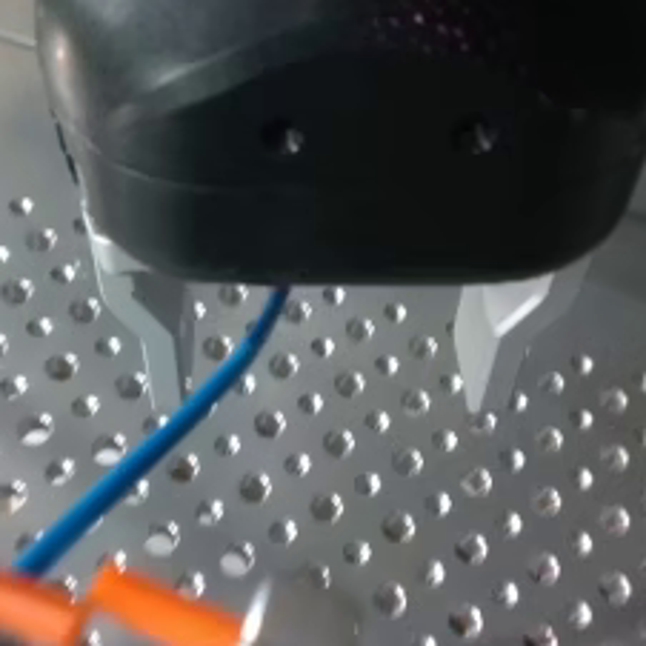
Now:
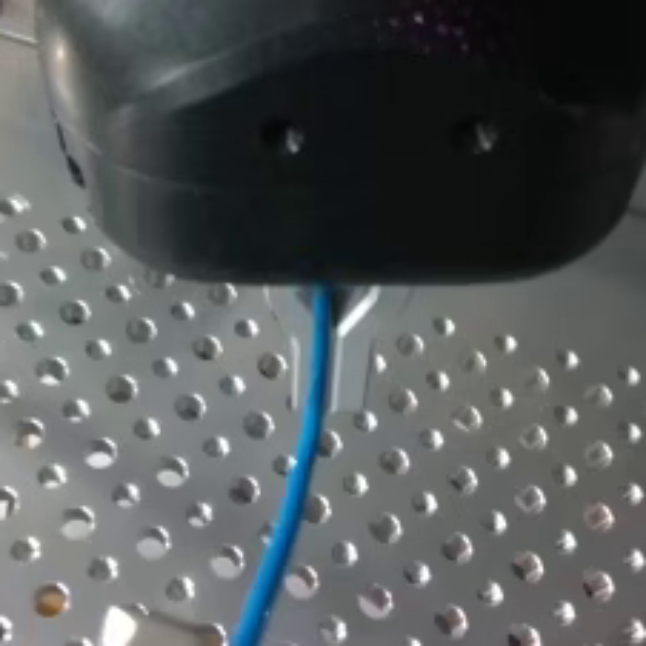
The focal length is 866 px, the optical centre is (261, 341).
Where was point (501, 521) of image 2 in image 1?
[450, 508]
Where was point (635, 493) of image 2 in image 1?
[589, 481]
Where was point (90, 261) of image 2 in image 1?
[37, 244]
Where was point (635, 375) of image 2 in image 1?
[590, 365]
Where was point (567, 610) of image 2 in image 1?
[516, 598]
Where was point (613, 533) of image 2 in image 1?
[565, 521]
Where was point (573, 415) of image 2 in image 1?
[525, 403]
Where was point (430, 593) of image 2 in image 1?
[374, 578]
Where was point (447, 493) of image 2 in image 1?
[395, 478]
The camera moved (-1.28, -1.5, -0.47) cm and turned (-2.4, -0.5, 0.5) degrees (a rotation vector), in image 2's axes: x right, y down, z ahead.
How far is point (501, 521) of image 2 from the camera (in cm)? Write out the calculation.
Match in image 1: (450, 508)
Lens distortion: small
Without the rotation = (450, 508) rotated by (2.4, 0.5, -0.5) degrees = (458, 469)
Parallax in y = 469 - 521 = -52 px
Pixels from centre = 469 - 341 = 128 px
Depth = (focal length * move down - pixels from centre * move ahead) / parallax = (866 * (-1.5) - 128 * (-0.47)) / (-52) = (-1299 - (-60.16)) / (-52) = -1238.84 / (-52) = 23.8 cm
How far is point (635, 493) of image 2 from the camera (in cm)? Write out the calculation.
Match in image 1: (589, 481)
Lens distortion: small
Without the rotation = (589, 481) rotated by (2.4, 0.5, -0.5) degrees = (597, 442)
Parallax in y = 442 - 493 = -51 px
Pixels from centre = 442 - 341 = 101 px
Depth = (focal length * move down - pixels from centre * move ahead) / parallax = (866 * (-1.5) - 101 * (-0.47)) / (-51) = (-1299 - (-47.47)) / (-51) = -1251.53 / (-51) = 24.5 cm
